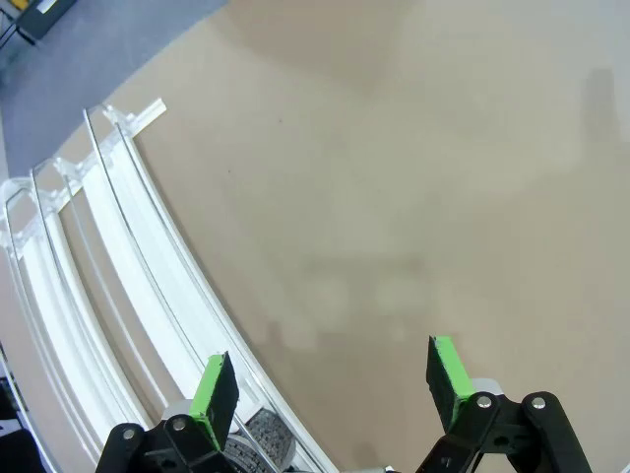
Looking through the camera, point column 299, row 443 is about 0.227 metres away.
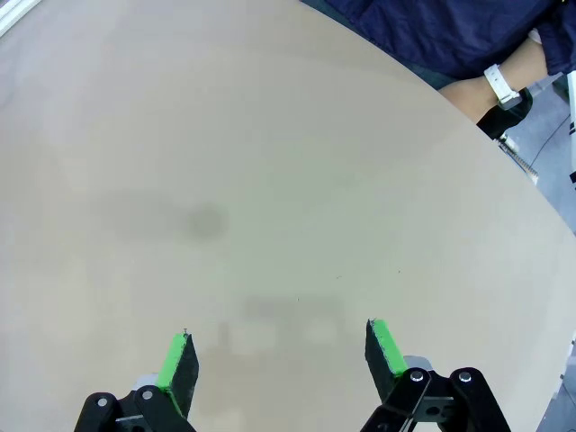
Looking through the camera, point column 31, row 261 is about 0.259 metres away.
